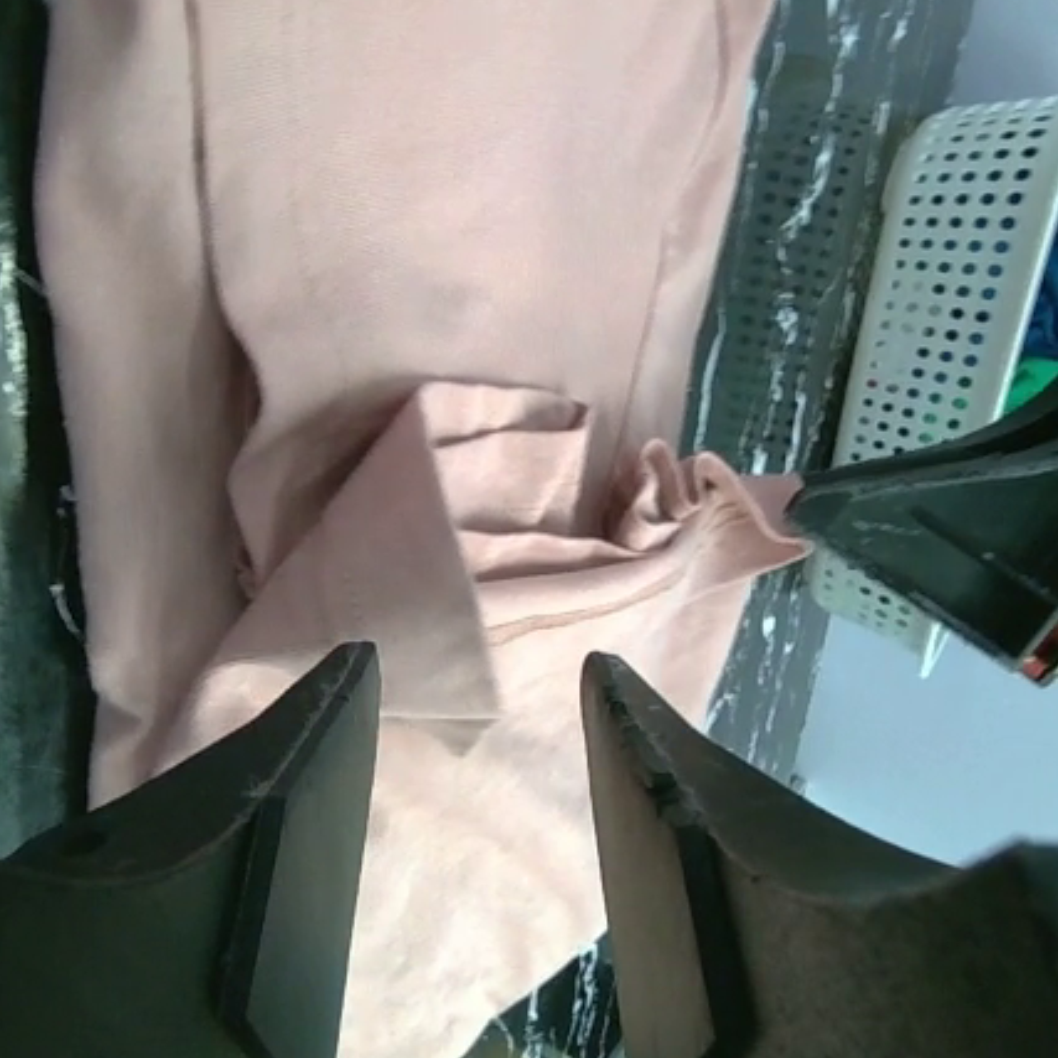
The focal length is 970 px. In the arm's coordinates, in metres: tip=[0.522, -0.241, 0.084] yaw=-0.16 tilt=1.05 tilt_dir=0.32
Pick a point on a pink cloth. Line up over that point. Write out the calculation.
Pink cloth: at (380, 209)
Where the gripper would land: (350, 616)
Offset right in the image: about 0.043 m
Offset up in the image: about 0.060 m
Image right, in the arm's axes = (cos(yaw), sin(yaw)) = (cos(-0.16), sin(-0.16)) = (0.987, -0.159)
Image up, in the arm's axes = (-sin(yaw), cos(yaw)) = (0.159, 0.987)
Move = offset right * image right + offset up * image up = 0.043 * (0.987, -0.159) + 0.060 * (0.159, 0.987) = (0.052, 0.052) m
Target = tip + move = (0.522, -0.241) + (0.052, 0.052) = (0.574, -0.189) m
Length of the move = sqrt(0.052^2 + 0.052^2) = 0.074 m
Already lined up (within 0.02 m)? 0.074 >= 0.02, so no
